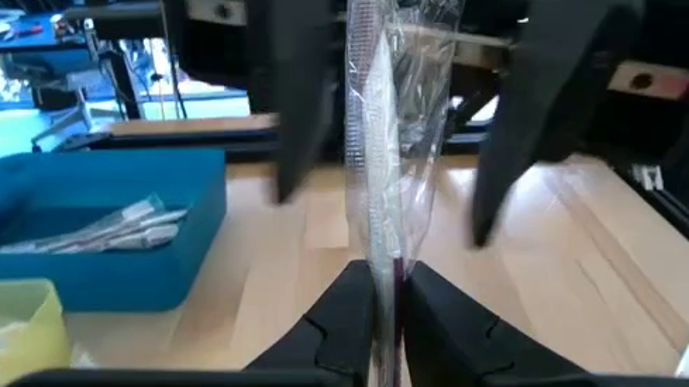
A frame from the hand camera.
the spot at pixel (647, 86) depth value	14.5 cm
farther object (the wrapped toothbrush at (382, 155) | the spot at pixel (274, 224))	the spot at pixel (274, 224)
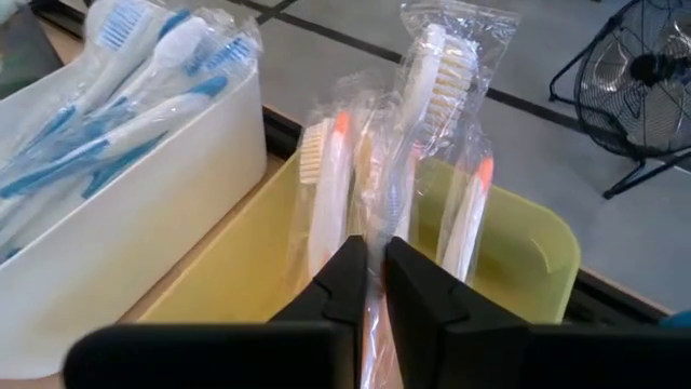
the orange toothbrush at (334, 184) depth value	12.9 cm
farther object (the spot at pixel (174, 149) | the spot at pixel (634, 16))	the spot at pixel (634, 16)
